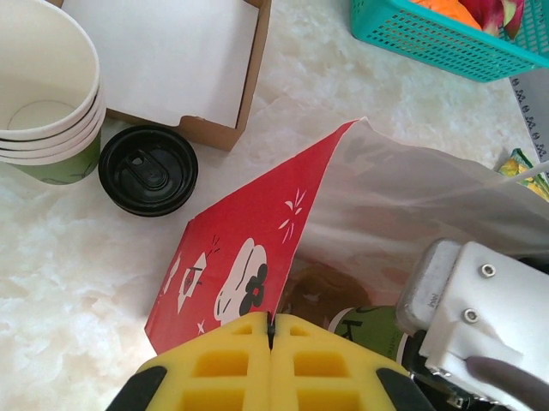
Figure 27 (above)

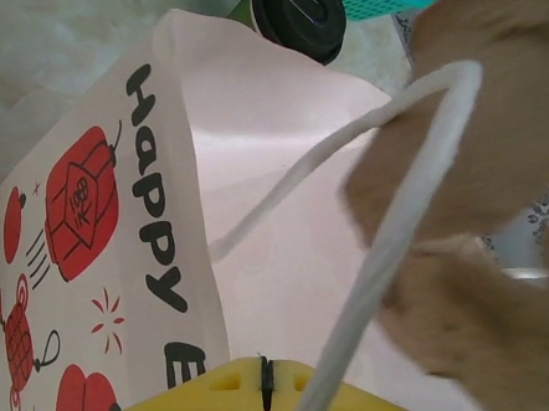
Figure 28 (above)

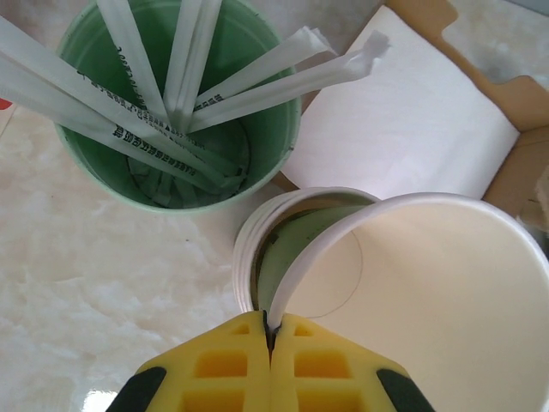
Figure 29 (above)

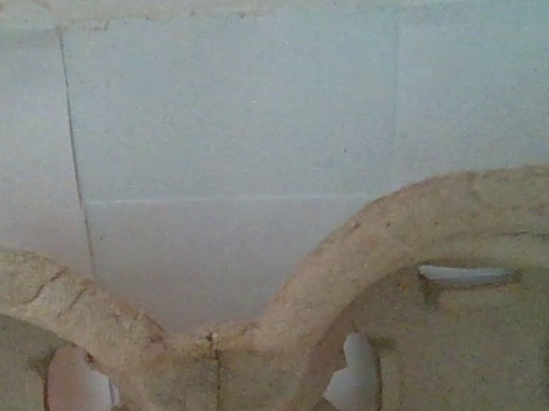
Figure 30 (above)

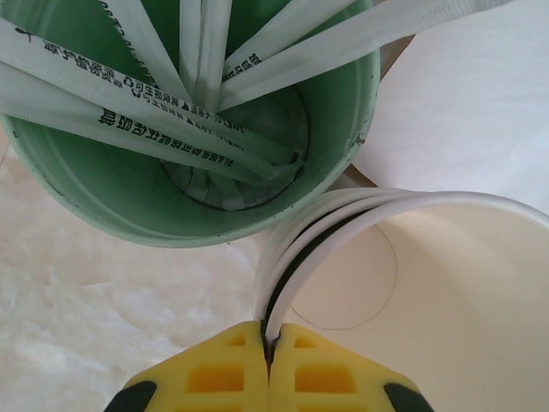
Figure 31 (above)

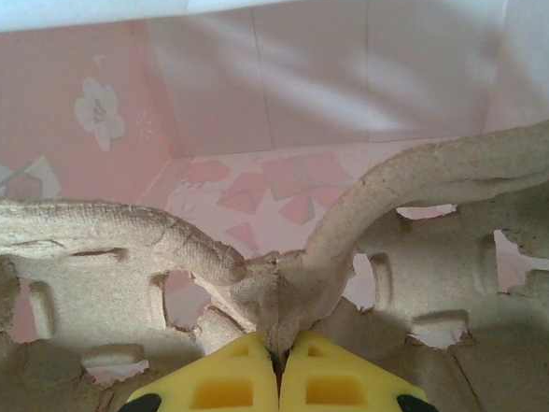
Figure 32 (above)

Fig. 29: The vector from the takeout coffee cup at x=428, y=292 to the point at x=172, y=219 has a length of 217 mm.
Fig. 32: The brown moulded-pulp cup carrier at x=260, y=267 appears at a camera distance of 96 mm.
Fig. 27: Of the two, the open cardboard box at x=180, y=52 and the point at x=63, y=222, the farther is the open cardboard box at x=180, y=52.
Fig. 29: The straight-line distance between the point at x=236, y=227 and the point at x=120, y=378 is 161 mm.
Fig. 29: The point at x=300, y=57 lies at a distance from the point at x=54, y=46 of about 242 mm.
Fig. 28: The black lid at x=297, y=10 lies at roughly 364 mm from the camera.
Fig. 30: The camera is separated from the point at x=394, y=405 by 114 mm.
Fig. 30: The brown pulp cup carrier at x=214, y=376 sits 83 mm from the camera.
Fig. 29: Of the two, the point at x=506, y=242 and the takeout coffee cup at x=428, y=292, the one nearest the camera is the point at x=506, y=242.
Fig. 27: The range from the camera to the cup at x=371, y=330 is 231 mm.
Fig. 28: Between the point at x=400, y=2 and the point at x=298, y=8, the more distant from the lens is the point at x=400, y=2.
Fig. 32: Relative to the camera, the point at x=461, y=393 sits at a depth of 112 mm.
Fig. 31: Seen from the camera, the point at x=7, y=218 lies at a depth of 252 mm.
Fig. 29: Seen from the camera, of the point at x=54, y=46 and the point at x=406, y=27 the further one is the point at x=406, y=27.
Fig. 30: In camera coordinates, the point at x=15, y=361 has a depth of 102 mm.
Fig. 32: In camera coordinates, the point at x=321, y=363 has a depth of 73 mm.
